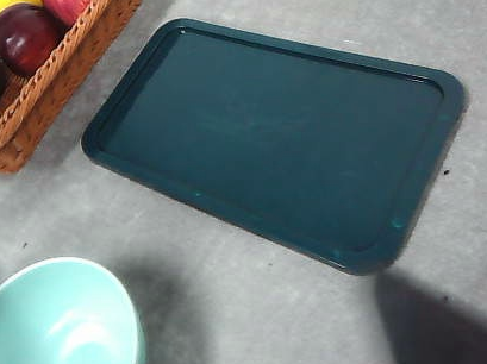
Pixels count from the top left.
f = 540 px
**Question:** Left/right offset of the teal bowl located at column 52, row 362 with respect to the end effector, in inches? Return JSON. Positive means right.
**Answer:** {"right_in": -3.3}

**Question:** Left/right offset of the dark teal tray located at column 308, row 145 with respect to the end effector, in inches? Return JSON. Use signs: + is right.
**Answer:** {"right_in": 3.7}

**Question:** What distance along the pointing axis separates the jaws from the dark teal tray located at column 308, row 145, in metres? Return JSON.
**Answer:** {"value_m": 0.260}

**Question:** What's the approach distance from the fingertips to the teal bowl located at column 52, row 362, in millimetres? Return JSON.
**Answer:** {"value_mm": 184}

